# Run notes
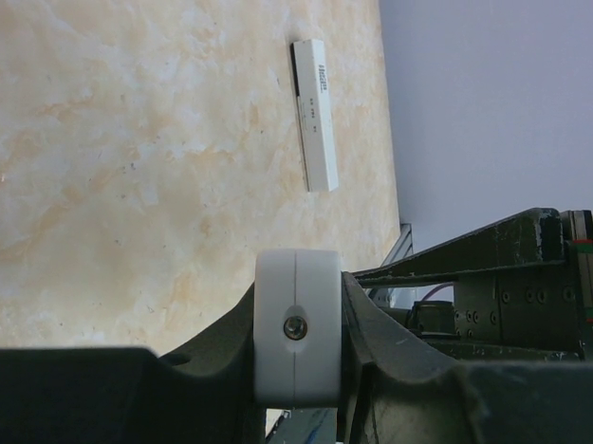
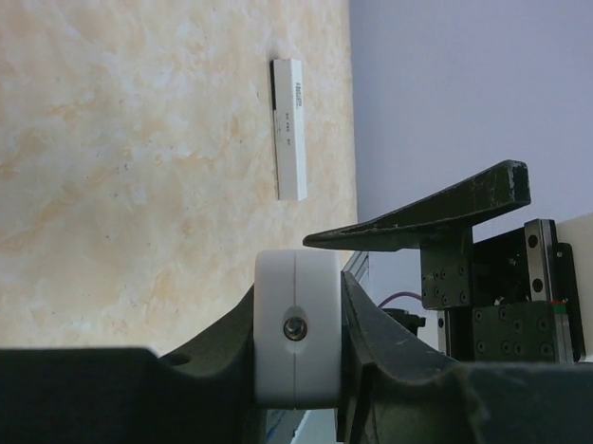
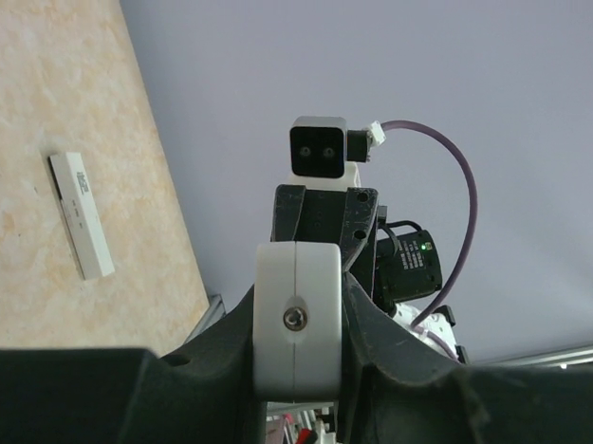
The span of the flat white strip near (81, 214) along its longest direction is 150 millimeters.
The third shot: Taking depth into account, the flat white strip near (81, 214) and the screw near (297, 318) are 467 millimeters apart.
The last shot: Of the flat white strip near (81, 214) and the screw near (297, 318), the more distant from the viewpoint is the flat white strip.
